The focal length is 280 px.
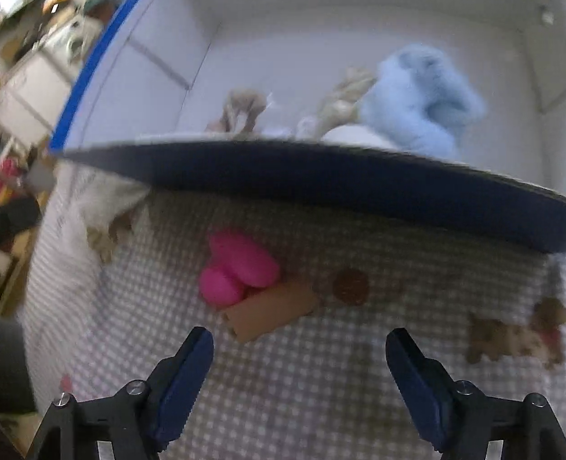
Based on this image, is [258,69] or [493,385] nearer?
[493,385]

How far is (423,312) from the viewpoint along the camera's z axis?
0.134 metres

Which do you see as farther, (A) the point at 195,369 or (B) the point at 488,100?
(B) the point at 488,100

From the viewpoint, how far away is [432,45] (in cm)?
17.1

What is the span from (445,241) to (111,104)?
260 millimetres

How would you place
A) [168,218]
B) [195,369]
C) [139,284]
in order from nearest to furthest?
[195,369] < [139,284] < [168,218]

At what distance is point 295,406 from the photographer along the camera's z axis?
0.120m

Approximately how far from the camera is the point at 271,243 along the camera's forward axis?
0.583 feet

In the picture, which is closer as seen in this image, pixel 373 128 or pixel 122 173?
pixel 373 128

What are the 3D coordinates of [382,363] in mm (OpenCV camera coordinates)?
(51, 68, 124)

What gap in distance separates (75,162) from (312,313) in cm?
19.4

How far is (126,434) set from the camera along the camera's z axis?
1.78 inches

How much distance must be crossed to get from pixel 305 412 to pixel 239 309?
0.215 ft

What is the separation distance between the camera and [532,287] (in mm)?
118

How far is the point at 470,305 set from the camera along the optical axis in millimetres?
127

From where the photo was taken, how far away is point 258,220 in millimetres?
186

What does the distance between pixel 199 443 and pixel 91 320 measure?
0.382ft

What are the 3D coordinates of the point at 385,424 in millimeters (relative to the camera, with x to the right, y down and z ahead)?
(48, 90, 100)

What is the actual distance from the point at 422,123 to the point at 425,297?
93 millimetres

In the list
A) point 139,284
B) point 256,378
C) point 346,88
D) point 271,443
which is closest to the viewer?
point 271,443

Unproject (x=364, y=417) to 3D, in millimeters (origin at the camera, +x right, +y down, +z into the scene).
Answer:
(38, 89, 107)

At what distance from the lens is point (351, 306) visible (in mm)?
148

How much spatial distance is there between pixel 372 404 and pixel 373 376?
15 millimetres
